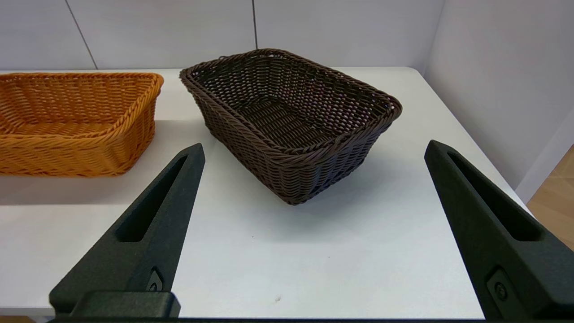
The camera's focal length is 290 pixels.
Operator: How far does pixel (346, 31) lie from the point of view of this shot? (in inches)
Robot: Somewhere near 25.5 in.
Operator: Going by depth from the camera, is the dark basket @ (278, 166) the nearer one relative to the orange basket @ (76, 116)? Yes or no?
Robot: yes
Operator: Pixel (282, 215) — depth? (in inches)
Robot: Depth: 13.9 in.
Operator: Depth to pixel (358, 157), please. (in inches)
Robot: About 14.8 in from the camera.
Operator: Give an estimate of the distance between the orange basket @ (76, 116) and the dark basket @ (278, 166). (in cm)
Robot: I get 42.7 cm.
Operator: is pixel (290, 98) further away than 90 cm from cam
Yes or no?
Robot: no
